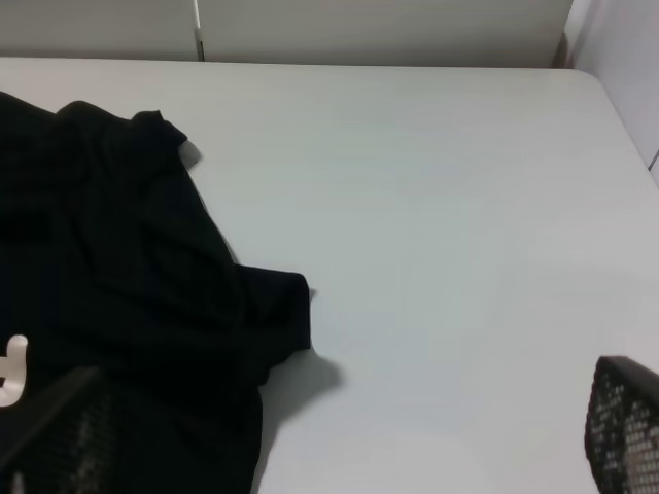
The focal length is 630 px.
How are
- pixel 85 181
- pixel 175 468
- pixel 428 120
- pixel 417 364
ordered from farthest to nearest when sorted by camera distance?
pixel 428 120, pixel 85 181, pixel 417 364, pixel 175 468

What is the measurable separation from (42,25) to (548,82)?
0.548 meters

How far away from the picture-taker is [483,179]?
1.868ft

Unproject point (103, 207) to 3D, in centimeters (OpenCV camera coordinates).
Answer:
(-18.0, -3.2, 49.9)

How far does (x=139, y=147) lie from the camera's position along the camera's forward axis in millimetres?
537

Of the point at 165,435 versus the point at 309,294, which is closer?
the point at 165,435

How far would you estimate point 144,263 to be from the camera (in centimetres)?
46.2

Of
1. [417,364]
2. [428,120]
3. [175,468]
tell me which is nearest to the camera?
[175,468]

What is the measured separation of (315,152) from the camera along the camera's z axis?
58.5cm

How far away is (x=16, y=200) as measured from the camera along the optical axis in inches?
19.64

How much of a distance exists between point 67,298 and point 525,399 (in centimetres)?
32.2

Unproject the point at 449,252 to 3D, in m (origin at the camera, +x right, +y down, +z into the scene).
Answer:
(0.095, 0.004, 0.506)

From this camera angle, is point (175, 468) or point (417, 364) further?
point (417, 364)

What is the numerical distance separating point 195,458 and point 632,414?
1.042 feet

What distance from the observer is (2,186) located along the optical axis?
513mm

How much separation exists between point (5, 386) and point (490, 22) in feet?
1.926

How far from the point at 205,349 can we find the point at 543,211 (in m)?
0.313

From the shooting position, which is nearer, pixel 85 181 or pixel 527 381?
pixel 527 381

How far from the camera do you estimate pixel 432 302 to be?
472mm

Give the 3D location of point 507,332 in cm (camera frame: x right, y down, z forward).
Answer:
(12.7, 6.2, 45.6)

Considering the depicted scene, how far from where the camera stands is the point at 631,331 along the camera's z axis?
462 millimetres

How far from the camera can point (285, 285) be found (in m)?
0.437

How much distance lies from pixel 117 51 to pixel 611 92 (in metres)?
0.537
